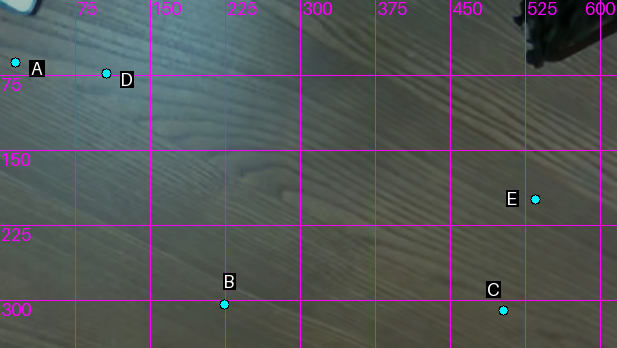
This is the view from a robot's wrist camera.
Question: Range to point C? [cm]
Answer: roughly 46.8 cm

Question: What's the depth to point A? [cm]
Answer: roughly 41.6 cm

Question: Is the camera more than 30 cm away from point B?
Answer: yes

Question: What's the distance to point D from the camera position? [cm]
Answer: roughly 42.0 cm

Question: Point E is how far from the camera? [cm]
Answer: roughly 44.6 cm

